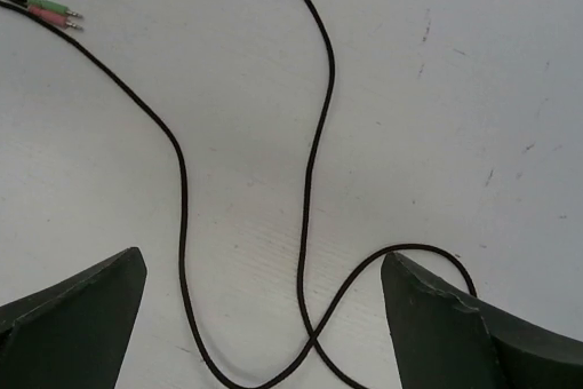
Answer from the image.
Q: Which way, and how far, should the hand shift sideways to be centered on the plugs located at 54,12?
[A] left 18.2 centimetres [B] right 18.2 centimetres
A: A
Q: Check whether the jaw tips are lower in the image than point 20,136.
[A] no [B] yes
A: B
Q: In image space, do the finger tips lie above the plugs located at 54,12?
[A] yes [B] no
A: B
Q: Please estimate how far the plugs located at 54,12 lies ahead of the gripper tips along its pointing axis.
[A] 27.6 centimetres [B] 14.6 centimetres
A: A
